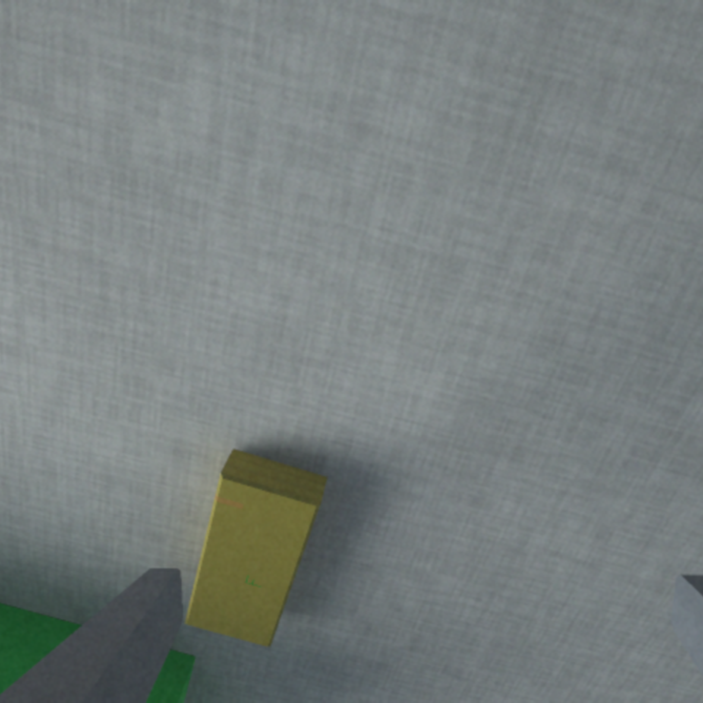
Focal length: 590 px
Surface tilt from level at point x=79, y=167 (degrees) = 0
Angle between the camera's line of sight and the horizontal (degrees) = 62
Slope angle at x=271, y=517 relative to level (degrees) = 0
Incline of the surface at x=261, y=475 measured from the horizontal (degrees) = 90
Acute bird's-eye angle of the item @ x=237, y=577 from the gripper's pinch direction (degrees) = 73
